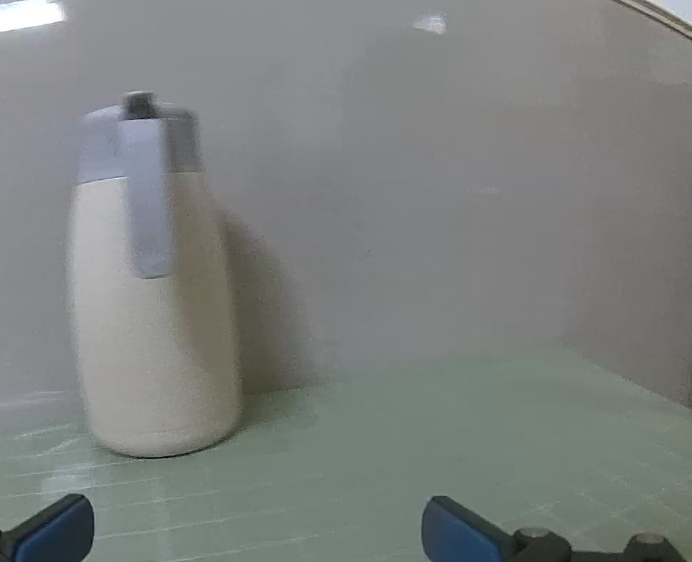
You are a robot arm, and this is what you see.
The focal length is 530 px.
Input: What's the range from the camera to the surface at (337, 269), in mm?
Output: Approx. 539 mm.
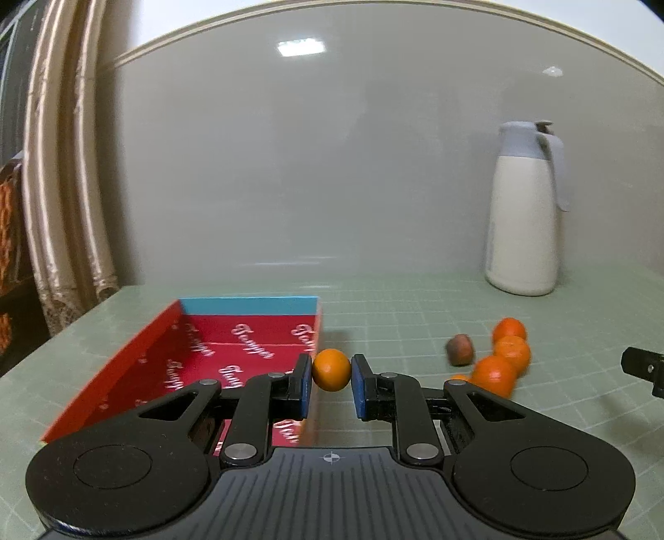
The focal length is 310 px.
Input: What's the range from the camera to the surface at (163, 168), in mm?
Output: Approx. 536 mm.
